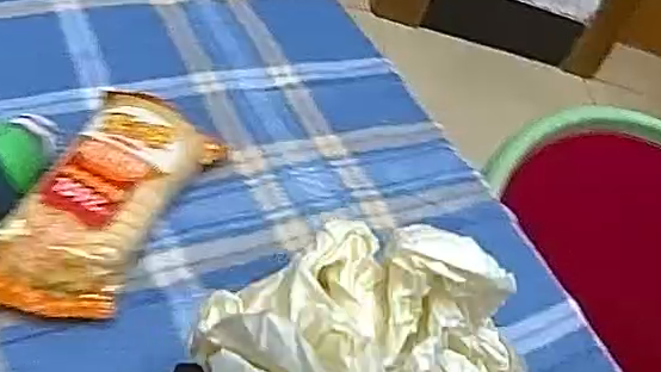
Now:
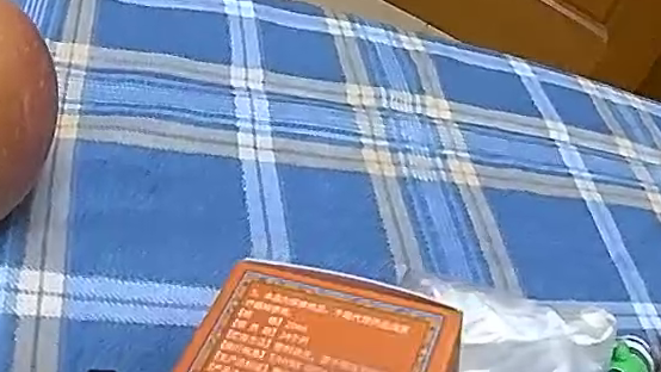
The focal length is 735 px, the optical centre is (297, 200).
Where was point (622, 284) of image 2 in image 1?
[76, 74]
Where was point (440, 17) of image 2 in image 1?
out of view
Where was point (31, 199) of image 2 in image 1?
out of view
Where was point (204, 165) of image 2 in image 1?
out of view
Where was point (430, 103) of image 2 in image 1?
out of view
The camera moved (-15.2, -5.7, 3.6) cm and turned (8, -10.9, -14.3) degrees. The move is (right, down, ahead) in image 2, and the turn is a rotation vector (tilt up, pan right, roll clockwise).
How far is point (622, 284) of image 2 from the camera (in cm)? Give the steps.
In image 1: (76, 74)
Lens distortion: too large to triangulate
Depth by eye ≈ 26.7 cm
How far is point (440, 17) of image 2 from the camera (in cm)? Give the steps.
In image 1: out of view, so can't triangulate
Depth by eye ≈ 155.9 cm
